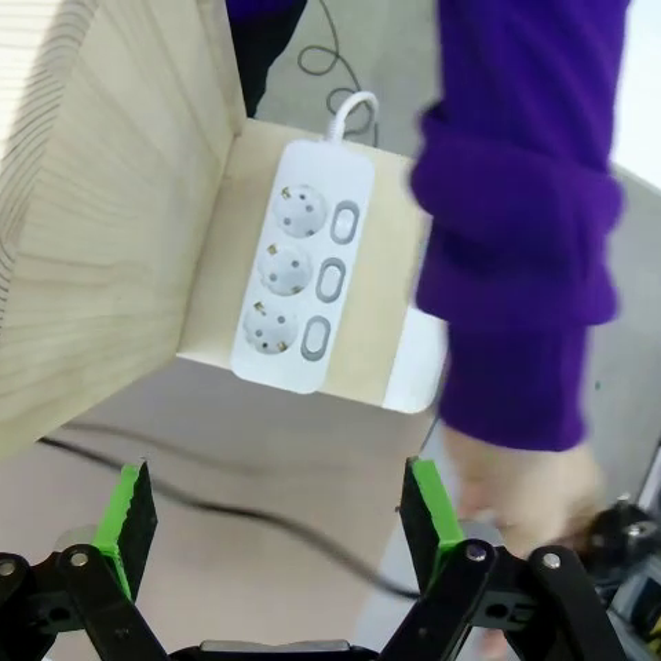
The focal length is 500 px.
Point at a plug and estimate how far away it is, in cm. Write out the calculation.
Position in the image: (271, 327)
Endpoints: (244, 319), (293, 341)
Span in the image = √((293 − 244)² + (341 − 319)²) = 54 px
Actual span ≈ 3.7 cm
Distance from the camera = focal length × actual span / span in the image = 500 × 3.7 / 54 = 34.3 cm
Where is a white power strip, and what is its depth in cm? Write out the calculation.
Position in the image: (314, 221)
Endpoints: (273, 386), (337, 135)
Span in the image = √((337 − 273)² + (386 − 135)²) = 259 px
Actual span ≈ 19.0 cm
Distance from the camera = focal length × actual span / span in the image = 500 × 19.0 / 259 = 36.7 cm
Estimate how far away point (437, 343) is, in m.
0.384
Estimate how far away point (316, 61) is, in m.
1.337
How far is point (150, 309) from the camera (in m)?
0.272
